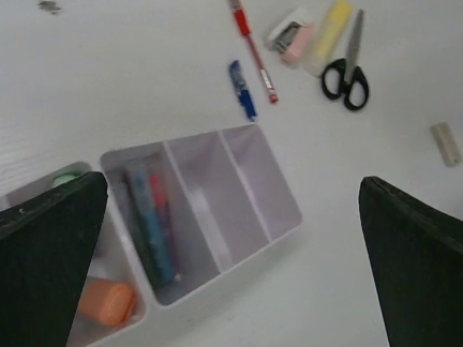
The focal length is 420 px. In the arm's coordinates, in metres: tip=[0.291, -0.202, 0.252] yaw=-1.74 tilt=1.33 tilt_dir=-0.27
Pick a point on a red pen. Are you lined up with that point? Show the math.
Red pen: at (236, 8)
Where the gripper would land if it went straight down: (142, 253)
Offset right in the image ≈ 0.080 m
Offset up in the image ≈ 0.280 m
Image right, in the arm's axes = (cos(yaw), sin(yaw)) = (cos(-1.74), sin(-1.74)) = (-0.168, -0.986)
Image up, in the arm's axes = (-sin(yaw), cos(yaw)) = (0.986, -0.168)
Move = offset right * image right + offset up * image up = 0.080 * (-0.168, -0.986) + 0.280 * (0.986, -0.168) = (0.263, -0.126) m
Goal = tip + move = (0.291, -0.202) + (0.263, -0.126) = (0.554, -0.328) m
Length of the move = sqrt(0.263^2 + (-0.126)^2) = 0.292 m
Lined up (within 0.02 m)? 0.292 >= 0.02, so no
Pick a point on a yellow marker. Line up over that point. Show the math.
Yellow marker: at (322, 47)
Where the gripper would land if it went straight down: (142, 253)
Offset right in the image ≈ 0.184 m
Offset up in the image ≈ 0.251 m
Image right, in the arm's axes = (cos(yaw), sin(yaw)) = (cos(-1.74), sin(-1.74)) = (-0.168, -0.986)
Image up, in the arm's axes = (-sin(yaw), cos(yaw)) = (0.986, -0.168)
Move = offset right * image right + offset up * image up = 0.184 * (-0.168, -0.986) + 0.251 * (0.986, -0.168) = (0.217, -0.224) m
Goal = tip + move = (0.291, -0.202) + (0.217, -0.224) = (0.508, -0.426) m
Length of the move = sqrt(0.217^2 + (-0.224)^2) = 0.312 m
Lined up already (within 0.02 m)? 0.312 >= 0.02, so no
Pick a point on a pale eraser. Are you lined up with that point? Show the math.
Pale eraser: at (441, 131)
Where the gripper would land if it went straight down: (142, 253)
Offset right in the image ≈ 0.353 m
Offset up in the image ≈ 0.176 m
Image right, in the arm's axes = (cos(yaw), sin(yaw)) = (cos(-1.74), sin(-1.74)) = (-0.168, -0.986)
Image up, in the arm's axes = (-sin(yaw), cos(yaw)) = (0.986, -0.168)
Move = offset right * image right + offset up * image up = 0.353 * (-0.168, -0.986) + 0.176 * (0.986, -0.168) = (0.114, -0.378) m
Goal = tip + move = (0.291, -0.202) + (0.114, -0.378) = (0.405, -0.580) m
Length of the move = sqrt(0.114^2 + (-0.378)^2) = 0.395 m
Lined up (within 0.02 m)? 0.395 >= 0.02, so no
